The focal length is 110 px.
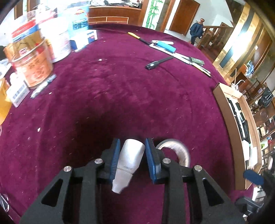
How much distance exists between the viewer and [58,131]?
0.404 feet

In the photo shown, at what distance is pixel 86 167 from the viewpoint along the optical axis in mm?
67

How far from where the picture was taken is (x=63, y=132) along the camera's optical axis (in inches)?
4.89

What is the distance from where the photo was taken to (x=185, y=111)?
0.185m

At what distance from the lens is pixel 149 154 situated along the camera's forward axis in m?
0.089

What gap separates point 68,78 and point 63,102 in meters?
0.058

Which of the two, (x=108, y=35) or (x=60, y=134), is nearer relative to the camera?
(x=60, y=134)

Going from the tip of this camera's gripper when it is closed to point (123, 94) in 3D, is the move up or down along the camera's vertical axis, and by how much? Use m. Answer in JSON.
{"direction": "up", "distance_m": 0.067}

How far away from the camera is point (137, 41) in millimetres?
305

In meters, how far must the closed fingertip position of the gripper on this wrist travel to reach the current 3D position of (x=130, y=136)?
0.012

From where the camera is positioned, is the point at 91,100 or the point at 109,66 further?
the point at 109,66

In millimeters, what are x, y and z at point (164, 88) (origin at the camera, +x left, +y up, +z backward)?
(-67, 51, -204)

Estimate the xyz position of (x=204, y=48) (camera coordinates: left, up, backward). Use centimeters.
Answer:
(-213.3, 188.8, -213.8)

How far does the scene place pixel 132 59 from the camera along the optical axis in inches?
9.20

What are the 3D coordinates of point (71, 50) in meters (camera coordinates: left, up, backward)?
(0.163, 0.169, -0.217)

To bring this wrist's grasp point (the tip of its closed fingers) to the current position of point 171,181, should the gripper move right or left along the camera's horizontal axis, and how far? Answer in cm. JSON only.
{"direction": "right", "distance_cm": 2.6}

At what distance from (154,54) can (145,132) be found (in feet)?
0.786

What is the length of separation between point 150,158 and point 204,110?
193mm

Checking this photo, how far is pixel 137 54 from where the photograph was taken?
0.252 metres

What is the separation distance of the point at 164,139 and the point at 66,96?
171 mm

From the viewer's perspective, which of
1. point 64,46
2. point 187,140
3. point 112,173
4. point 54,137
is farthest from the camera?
point 64,46

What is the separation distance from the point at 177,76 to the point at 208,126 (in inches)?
5.53

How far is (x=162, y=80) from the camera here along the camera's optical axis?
21.5 cm

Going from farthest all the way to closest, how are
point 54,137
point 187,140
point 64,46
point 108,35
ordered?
point 108,35, point 64,46, point 187,140, point 54,137

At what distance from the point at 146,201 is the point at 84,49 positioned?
343 mm

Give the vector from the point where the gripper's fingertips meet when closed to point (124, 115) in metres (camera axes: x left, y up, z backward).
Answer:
(0.011, 0.031, -0.025)

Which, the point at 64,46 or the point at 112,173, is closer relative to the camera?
the point at 112,173
